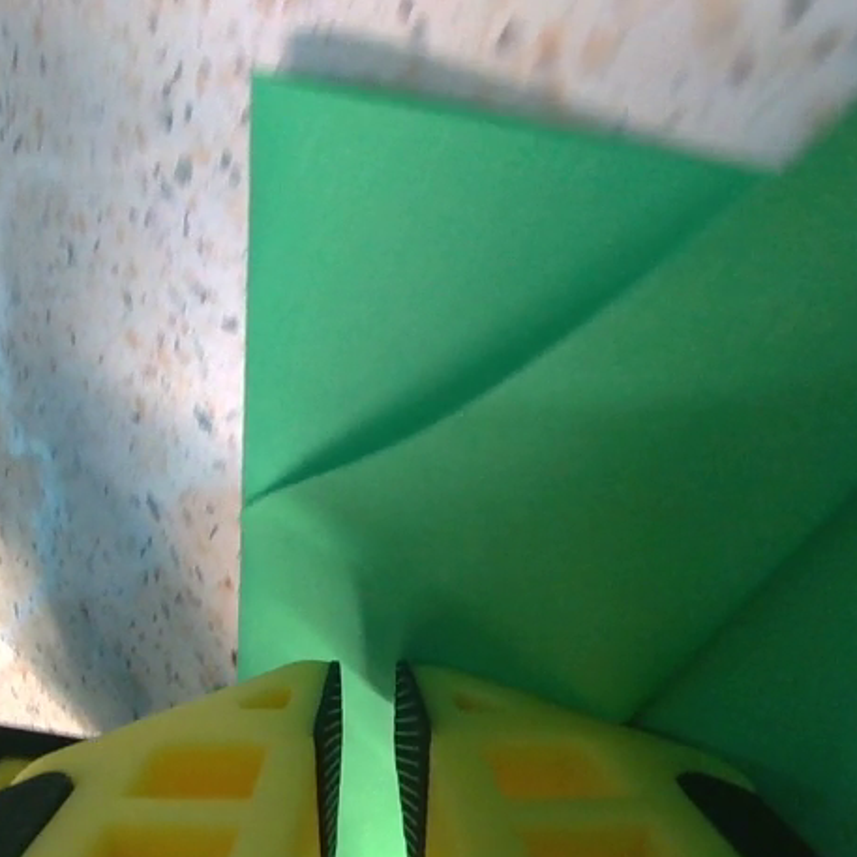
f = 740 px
Prompt: Give me the side offset to the green paper at pixel (565, 370), measured from the fingertips. (Unit: cm) Positive means right.
Response: 1.6

Prompt: Work out whether, in its camera frame, the gripper shifts up or down to point straight at the green paper at pixel (565, 370).
Response: up

